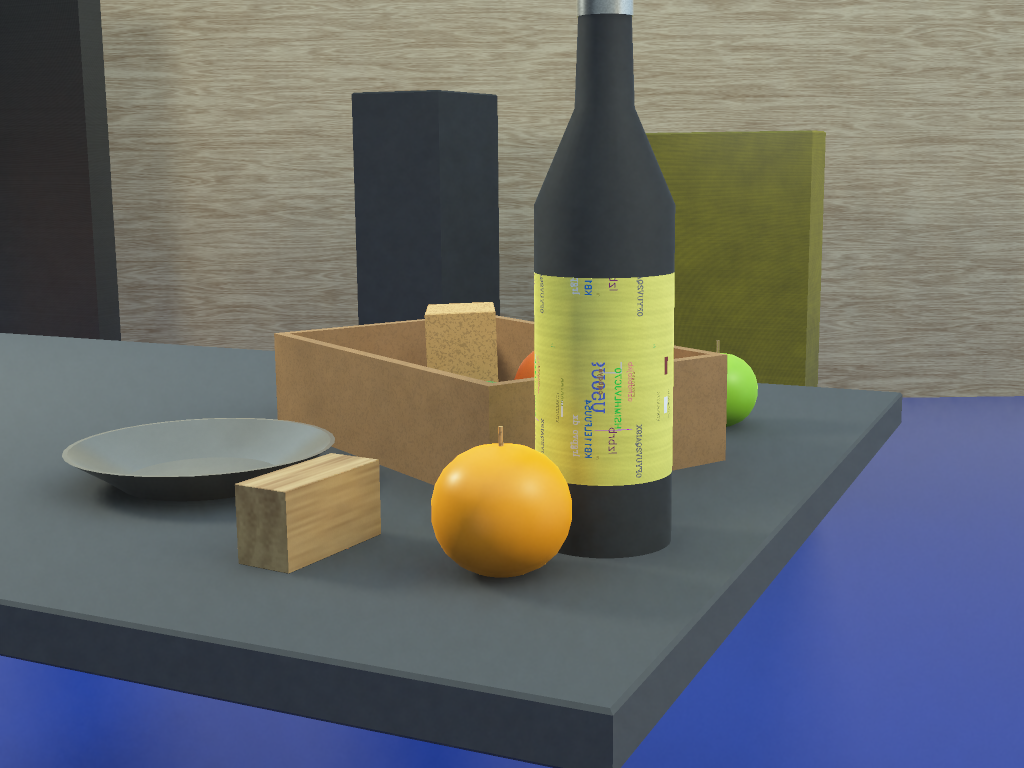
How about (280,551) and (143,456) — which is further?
(143,456)

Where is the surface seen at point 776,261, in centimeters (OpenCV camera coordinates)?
(61.3, -28.4, 303.4)

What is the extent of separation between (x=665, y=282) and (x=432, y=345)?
269mm

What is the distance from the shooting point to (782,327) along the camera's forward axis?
3.05 m

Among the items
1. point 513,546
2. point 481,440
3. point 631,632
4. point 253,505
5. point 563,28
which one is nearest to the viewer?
point 631,632

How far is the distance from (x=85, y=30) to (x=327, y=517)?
2985 millimetres

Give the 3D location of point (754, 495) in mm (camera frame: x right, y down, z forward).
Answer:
(153, 70, 825)

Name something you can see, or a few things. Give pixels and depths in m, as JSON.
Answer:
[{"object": "box", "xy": [462, 339], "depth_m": 0.920}, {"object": "block", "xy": [307, 512], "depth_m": 0.689}]

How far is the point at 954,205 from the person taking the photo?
437.6 cm

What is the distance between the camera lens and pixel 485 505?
63.9 centimetres

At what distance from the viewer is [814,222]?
3.03m

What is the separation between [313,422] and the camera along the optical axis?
39.09 inches

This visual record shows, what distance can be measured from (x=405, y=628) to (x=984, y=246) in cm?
417.9

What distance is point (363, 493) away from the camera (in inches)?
28.74

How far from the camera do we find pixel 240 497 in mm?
688

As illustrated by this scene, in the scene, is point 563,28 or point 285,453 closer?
point 285,453

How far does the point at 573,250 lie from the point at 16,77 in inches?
124.23

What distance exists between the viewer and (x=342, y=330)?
105.8cm
